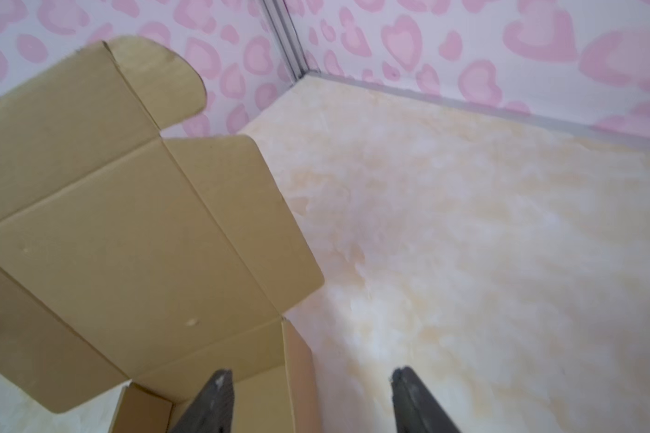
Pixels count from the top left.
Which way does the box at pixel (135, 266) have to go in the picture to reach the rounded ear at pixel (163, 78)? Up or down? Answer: up
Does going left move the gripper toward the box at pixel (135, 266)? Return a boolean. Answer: true
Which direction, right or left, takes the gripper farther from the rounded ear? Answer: right
